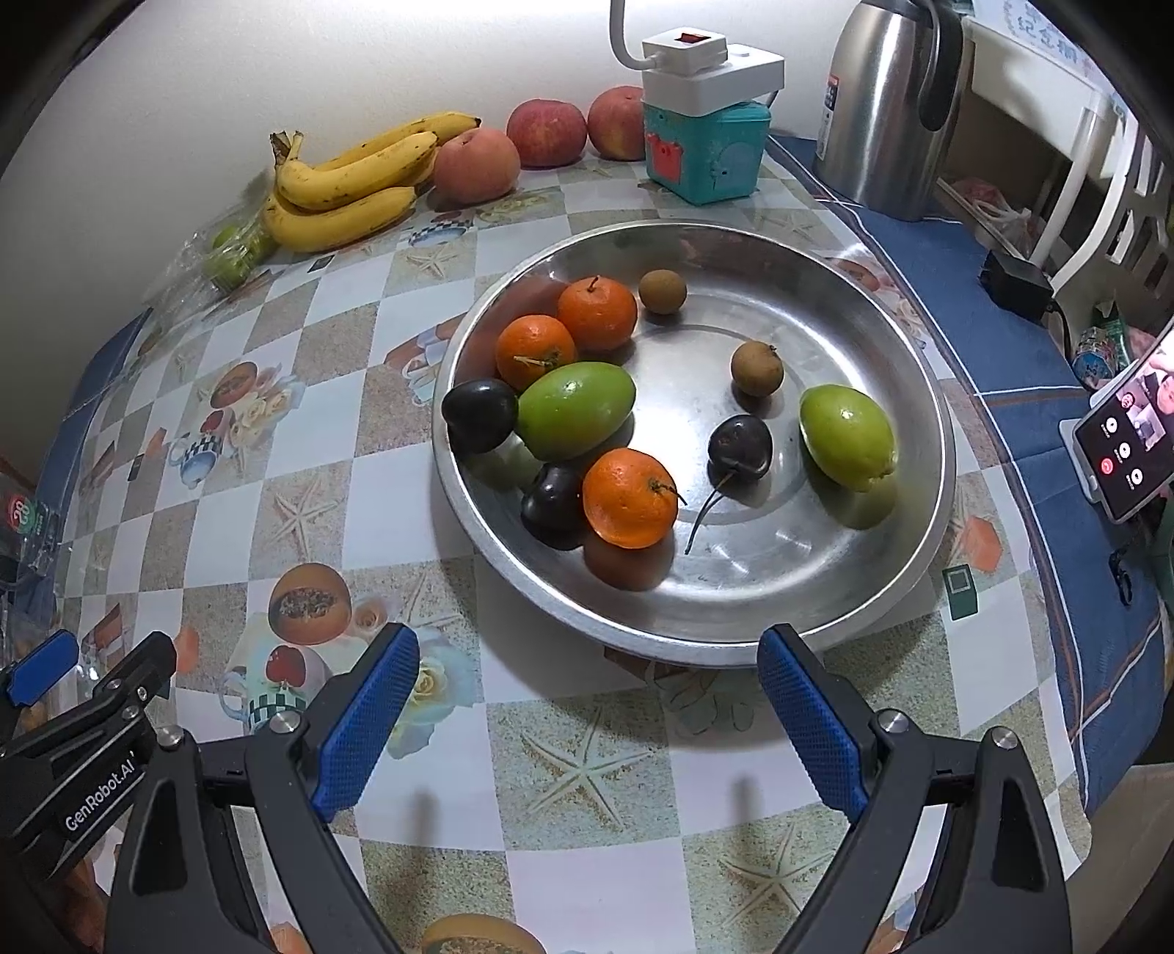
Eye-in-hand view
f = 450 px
Hey, how wide's the orange at (629, 492)? (in cm)
3 centimeters
I want to know how far the orange at (629, 492) is from the camera. (in cm)
16 centimeters
I need to know which of the teal box and the steel bowl is farther from the camera.
the teal box
